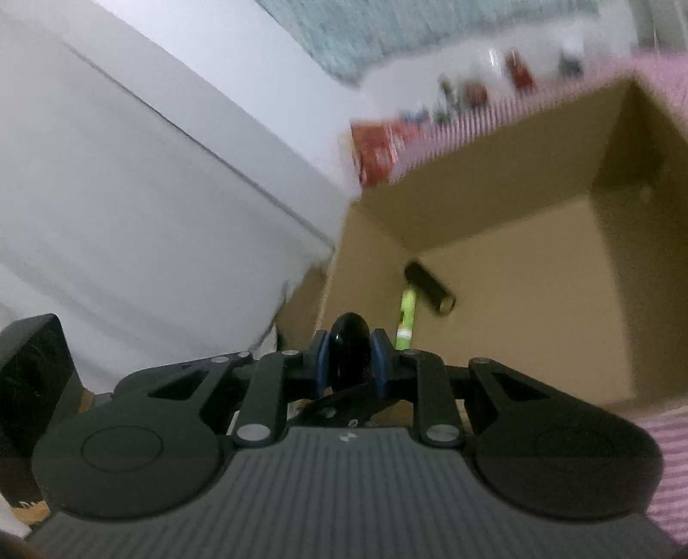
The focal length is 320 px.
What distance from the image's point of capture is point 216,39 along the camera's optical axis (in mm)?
860

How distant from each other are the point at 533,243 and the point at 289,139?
3.131ft

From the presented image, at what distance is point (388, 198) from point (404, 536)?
0.331 meters

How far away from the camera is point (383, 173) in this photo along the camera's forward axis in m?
1.056

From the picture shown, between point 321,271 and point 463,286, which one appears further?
point 321,271

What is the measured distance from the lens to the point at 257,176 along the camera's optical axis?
47.62 inches

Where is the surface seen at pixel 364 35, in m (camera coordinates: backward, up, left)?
(-1.109, 1.049, -0.077)

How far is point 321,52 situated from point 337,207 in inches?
29.40

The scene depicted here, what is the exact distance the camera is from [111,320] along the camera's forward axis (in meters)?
0.888

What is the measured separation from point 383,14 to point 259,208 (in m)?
1.004

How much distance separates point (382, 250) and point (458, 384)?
303 mm

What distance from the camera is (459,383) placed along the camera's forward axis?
90 millimetres

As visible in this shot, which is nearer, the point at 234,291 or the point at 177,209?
the point at 177,209

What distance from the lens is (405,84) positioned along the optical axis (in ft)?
4.254

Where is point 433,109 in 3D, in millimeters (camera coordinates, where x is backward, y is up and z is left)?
(-1272, 755, -388)

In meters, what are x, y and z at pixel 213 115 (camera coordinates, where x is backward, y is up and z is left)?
(-0.964, 0.570, 0.472)

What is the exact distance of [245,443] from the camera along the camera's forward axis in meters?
0.055

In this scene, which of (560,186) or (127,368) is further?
(127,368)

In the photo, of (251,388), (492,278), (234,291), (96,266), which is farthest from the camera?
(234,291)

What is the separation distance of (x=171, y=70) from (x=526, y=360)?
120.7cm

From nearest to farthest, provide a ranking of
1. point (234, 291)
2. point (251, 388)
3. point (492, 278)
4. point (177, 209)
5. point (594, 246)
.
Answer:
point (251, 388), point (594, 246), point (492, 278), point (177, 209), point (234, 291)

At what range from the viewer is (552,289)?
10.39 inches

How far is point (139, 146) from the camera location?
0.956 m
